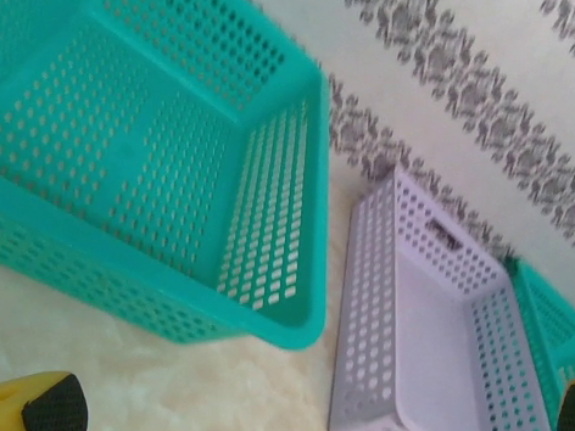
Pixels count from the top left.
Input: Measure how far the surface at (x=565, y=304) and the surface at (x=119, y=44) are from each other. (Unit: mm) Format: JSON
Output: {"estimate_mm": 709}
Input: Can you see whether the surface at (x=507, y=362) or the surface at (x=31, y=28) is farther from the camera? Format: JSON
Output: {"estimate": "surface at (x=507, y=362)"}
Input: From where this photo was taken, how far away is the surface at (x=119, y=44) (mm)? Format: JSON
Output: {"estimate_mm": 472}
Input: What distance separates the surface at (x=431, y=241) from the camera (mm)? Format: JSON
Output: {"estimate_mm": 638}
